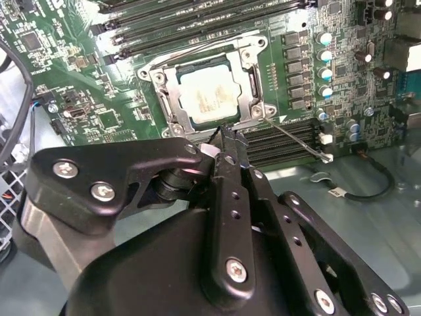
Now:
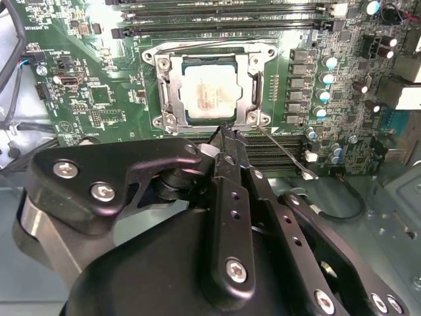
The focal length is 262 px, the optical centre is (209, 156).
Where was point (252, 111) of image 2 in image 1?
[256, 105]
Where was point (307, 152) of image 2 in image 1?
[321, 134]
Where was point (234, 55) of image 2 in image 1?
[225, 54]
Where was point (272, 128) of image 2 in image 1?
[280, 117]
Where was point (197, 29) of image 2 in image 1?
[183, 38]
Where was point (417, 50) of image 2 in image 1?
[418, 3]
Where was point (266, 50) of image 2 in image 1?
[256, 41]
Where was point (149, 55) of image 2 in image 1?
[144, 72]
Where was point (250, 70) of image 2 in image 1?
[244, 64]
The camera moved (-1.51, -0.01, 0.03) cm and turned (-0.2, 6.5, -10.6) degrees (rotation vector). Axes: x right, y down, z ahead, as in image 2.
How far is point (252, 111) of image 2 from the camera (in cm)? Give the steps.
Match in image 1: (256, 105)
Lens distortion: small
With the camera's turn undone = (256, 105) rotated by (0.2, -6.5, 10.6) degrees = (234, 112)
Parallax in x = 234 - 252 = -18 px
Pixels from centre = 234 - 209 = 25 px
Depth = (focal length * move right - pixels from centre * move ahead) / parallax = (262 * (-1.51) - 25 * 0.03) / (-18) = (-395.62 - 0.75) / (-18) = -396.37 / (-18) = 22.0 cm
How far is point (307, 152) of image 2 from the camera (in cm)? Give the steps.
Match in image 1: (321, 134)
Lens distortion: small
With the camera's turn undone = (321, 134) rotated by (0.2, -6.5, 10.6) degrees = (290, 151)
Parallax in x = 290 - 307 = -17 px
Pixels from centre = 290 - 209 = 81 px
Depth = (focal length * move right - pixels from centre * move ahead) / parallax = (262 * (-1.51) - 81 * 0.03) / (-17) = (-395.62 - 2.43) / (-17) = -398.05 / (-17) = 23.4 cm
